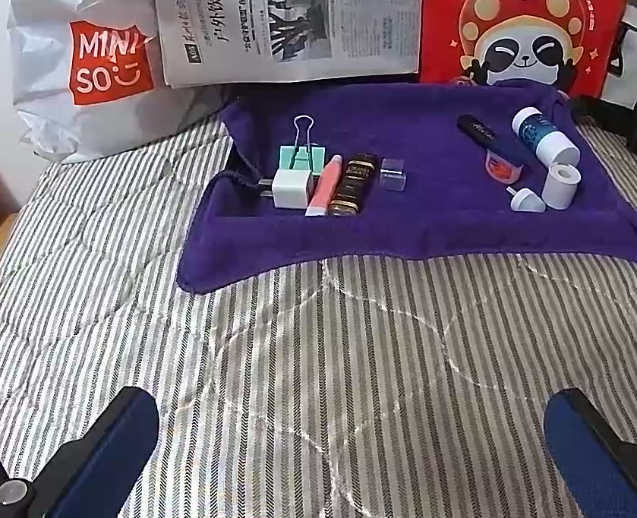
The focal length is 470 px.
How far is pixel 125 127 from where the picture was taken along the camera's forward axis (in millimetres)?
439

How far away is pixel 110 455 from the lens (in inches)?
3.30

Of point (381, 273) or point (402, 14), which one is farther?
point (402, 14)

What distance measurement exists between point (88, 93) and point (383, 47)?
0.298 meters

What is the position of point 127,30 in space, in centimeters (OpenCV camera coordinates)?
(-17.3, -20.3, 35.5)

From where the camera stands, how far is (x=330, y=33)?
42.3 centimetres

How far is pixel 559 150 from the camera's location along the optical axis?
36.9 centimetres

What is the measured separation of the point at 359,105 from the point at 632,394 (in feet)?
1.197

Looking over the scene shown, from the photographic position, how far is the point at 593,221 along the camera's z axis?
30.7 centimetres

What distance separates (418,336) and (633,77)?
1.343 ft

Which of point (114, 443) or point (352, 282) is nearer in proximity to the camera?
point (114, 443)

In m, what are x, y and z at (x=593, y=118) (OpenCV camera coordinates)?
(0.316, -0.164, 0.454)

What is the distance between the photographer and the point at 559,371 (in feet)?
0.872

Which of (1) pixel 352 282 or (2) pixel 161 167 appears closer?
(1) pixel 352 282

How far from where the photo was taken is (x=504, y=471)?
22.7cm

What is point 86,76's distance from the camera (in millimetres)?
379

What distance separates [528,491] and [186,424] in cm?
20.5
